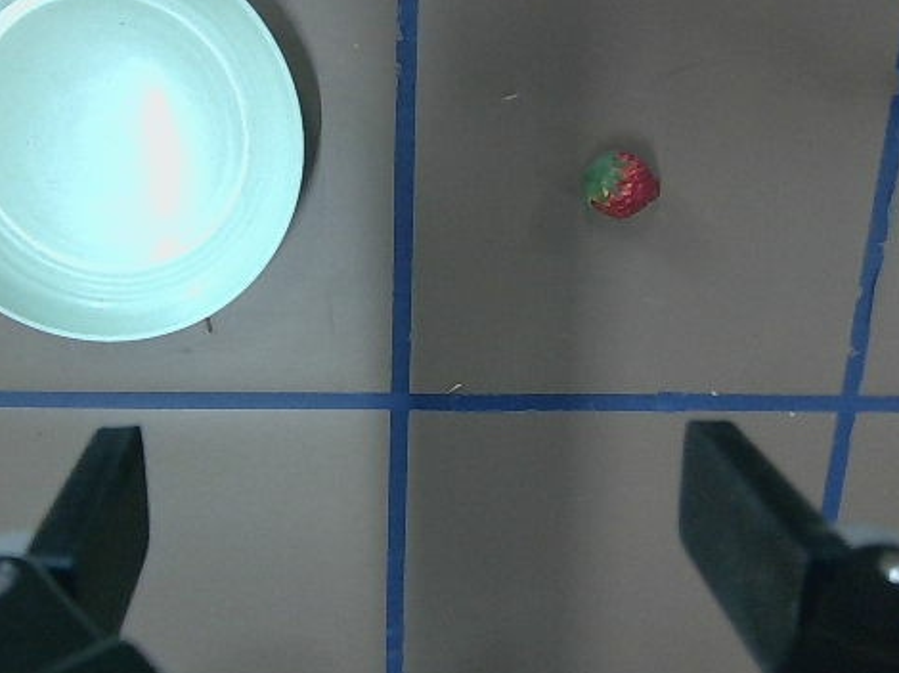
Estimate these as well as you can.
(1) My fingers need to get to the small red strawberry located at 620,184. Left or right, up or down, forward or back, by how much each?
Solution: The small red strawberry located at 620,184 is 10.9 centimetres to the right, 0.3 centimetres up and 26.7 centimetres forward.
